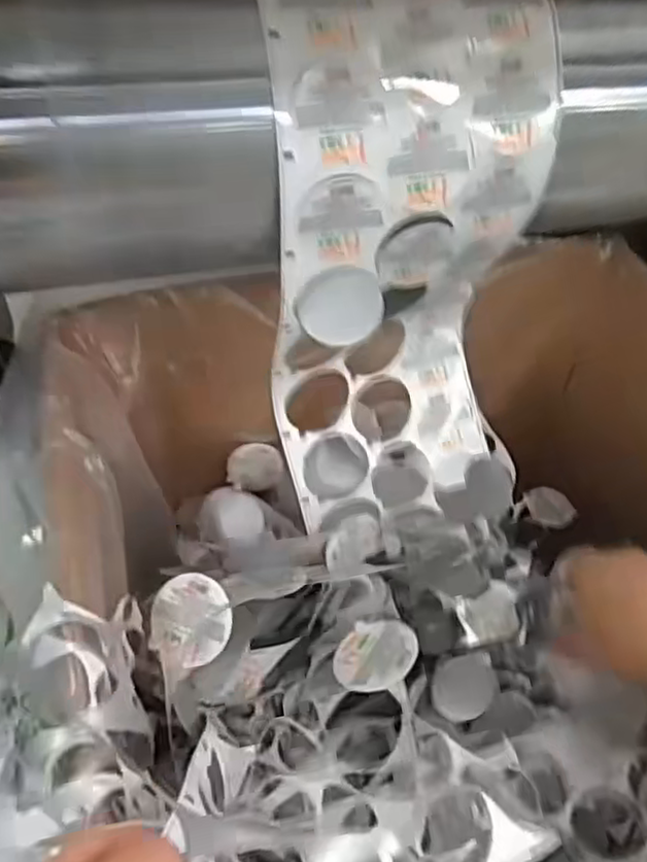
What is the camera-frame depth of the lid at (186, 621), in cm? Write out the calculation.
Edges: (190, 572), (190, 670)
Real span across the line of sight ≈ 6.0 cm
Span in pixels = 670 - 572 = 98 px
Focal length ≈ 710 px
Depth = focal length · real span / span in pixels = 710 · 6.0 / 98 = 43.5 cm
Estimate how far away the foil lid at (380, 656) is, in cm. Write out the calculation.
Edges: (333, 656), (418, 656)
Real span across the line of sight ≈ 5.3 cm
Span in pixels = 418 - 333 = 85 px
Depth = focal length · real span / span in pixels = 710 · 5.3 / 85 = 44.3 cm
